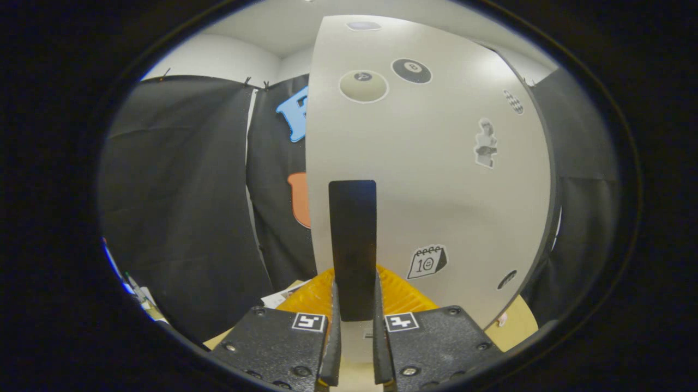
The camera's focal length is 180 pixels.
Input: How far apart are the surface at (302, 130) and the surface at (357, 282) in real space, point to point?
Output: 88.2 centimeters
Input: At what distance from the camera does the surface at (367, 132) appear?
Output: 14.5 centimeters
Input: From the viewpoint of this shot, is the surface at (349, 207) under 25 centimeters away?
Output: yes
Input: What depth would a depth sensor at the camera report for the surface at (443, 179)?
Output: 14.6 centimeters
Input: Which is further off, the surface at (357, 282) or the surface at (302, 130)?
Output: the surface at (302, 130)
Input: Please determine whether the surface at (340, 273) is closer to the camera than the surface at (423, 249).
Output: yes
